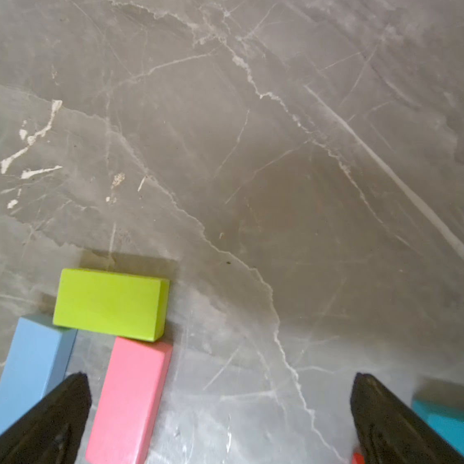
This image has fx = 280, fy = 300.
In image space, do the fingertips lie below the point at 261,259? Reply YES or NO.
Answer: YES.
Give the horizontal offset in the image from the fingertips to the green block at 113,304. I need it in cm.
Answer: From here, 5.5cm left.
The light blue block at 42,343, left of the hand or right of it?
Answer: Left, judging by the image.
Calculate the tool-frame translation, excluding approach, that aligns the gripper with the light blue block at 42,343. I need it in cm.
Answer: You'd move 9.6cm left and 3.3cm down.
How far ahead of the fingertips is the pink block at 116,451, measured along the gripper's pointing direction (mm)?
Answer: Close to 17mm.
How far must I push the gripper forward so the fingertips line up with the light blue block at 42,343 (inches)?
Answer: About 1.9in.
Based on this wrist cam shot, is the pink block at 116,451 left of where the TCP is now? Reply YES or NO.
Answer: YES
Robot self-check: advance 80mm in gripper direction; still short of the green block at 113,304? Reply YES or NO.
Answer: NO
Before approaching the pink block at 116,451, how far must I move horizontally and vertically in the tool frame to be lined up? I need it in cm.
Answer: The gripper should go 5.1cm left and 6.9cm down.
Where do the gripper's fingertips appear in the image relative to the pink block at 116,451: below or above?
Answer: The gripper's fingertips appear above the pink block at 116,451 in the image.
